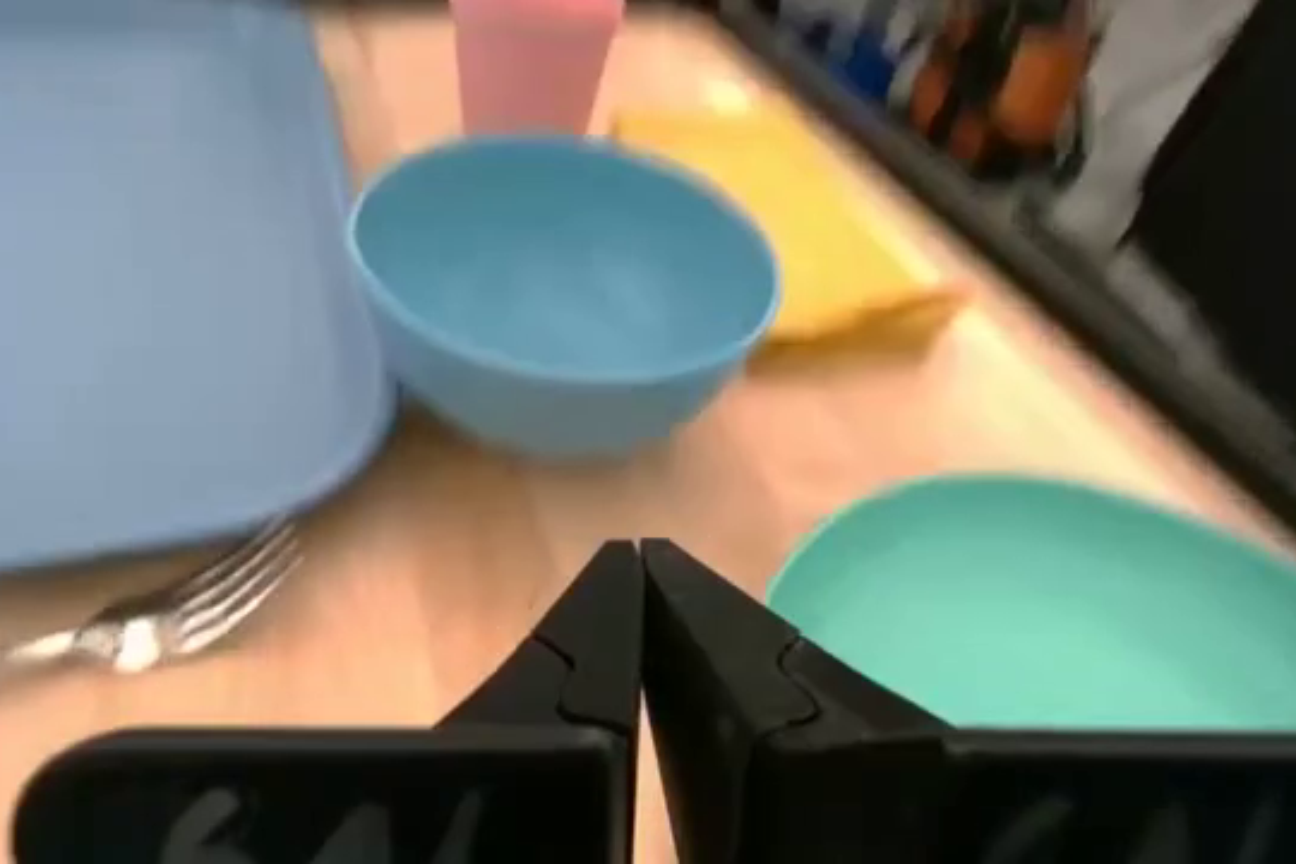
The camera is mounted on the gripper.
Prompt: Am I right that the bowl at pixel (x=560, y=286) is wider than 6 cm? (yes/no)
Response: Yes

Prompt: Which lies at a shorter distance from the camera: the fork at pixel (x=51, y=646) or the bowl at pixel (x=560, y=286)?
Response: The fork

